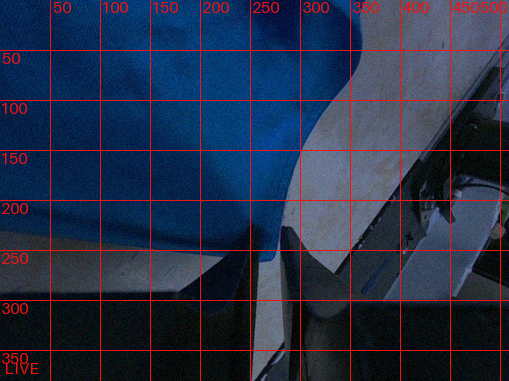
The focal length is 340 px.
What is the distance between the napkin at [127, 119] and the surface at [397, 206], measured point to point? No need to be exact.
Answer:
approx. 26 cm
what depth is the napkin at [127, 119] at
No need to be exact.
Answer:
approx. 11 cm
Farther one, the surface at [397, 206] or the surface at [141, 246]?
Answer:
the surface at [397, 206]
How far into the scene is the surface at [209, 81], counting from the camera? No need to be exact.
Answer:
approx. 13 cm
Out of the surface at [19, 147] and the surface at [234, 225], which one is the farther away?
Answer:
the surface at [234, 225]
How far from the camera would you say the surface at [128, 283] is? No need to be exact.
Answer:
approx. 13 cm
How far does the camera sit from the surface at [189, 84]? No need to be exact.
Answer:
approx. 12 cm
